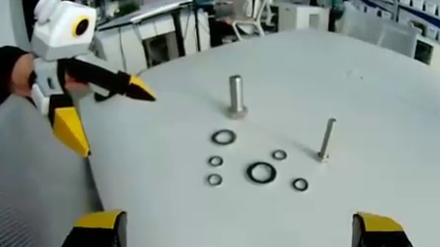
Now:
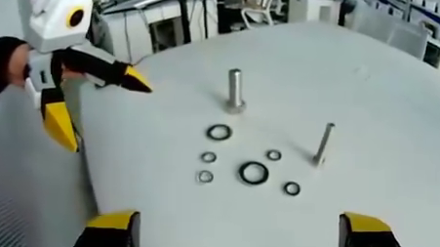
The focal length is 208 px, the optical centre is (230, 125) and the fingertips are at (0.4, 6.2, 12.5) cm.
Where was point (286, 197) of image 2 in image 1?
[294, 193]
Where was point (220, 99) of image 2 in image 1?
[221, 105]
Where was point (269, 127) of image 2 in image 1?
[272, 129]
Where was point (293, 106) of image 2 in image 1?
[293, 109]
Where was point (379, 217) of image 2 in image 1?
[390, 216]
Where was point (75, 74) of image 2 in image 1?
[78, 85]
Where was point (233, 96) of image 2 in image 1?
[235, 101]
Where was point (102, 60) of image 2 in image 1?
[106, 69]
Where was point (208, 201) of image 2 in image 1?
[217, 203]
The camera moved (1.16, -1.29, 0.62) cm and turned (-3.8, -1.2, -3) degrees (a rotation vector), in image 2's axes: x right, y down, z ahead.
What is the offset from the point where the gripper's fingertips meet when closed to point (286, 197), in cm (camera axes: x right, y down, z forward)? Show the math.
Match in image 1: (294, 193)
Lens distortion: small
Corrected for the turn = (294, 193) rotated by (3.8, 1.2, 3) degrees = (294, 182)
Shift in y = 182 - 197 = -15 px
Pixels from centre = 182 - 125 = 57 px
Depth = (focal length * move down - pixels from centre * move ahead) / shift = (208 * (-1.29) - 57 * 0.62) / (-15) = (-268.32 - 35.34) / (-15) = -303.66 / (-15) = 20.2 cm
Right of the camera ~ 5.8 cm
Down from the camera ~ 7.5 cm
From the fingertips = (right, down, depth) - fingertips = (5.8, 7.5, 20.2) - (0.4, 6.2, 12.5) = (5.4, 1.3, 7.7) cm
Between the fingers? no
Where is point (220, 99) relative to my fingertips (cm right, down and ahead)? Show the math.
Match in image 1: (221, 105)
Lens distortion: small
Corrected for the turn = (221, 105) rotated by (3.8, 1.2, 3) degrees = (227, 91)
Shift in y = 91 - 99 = -8 px, too small to triangulate
Depth by eye ~ 34.9 cm
Right of the camera = (x - centre x) * depth / focal length = (220 - 230) * 34.9 / 208 = -1.7 cm
Down from the camera = (y - centre y) * depth / focal length = (99 - 125) * 34.9 / 208 = -4.4 cm
From the fingertips = (right, down, depth) - fingertips = (-1.7, -4.4, 34.9) - (0.4, 6.2, 12.5) = (-2.1, -10.6, 22.4) cm
Between the fingers? no
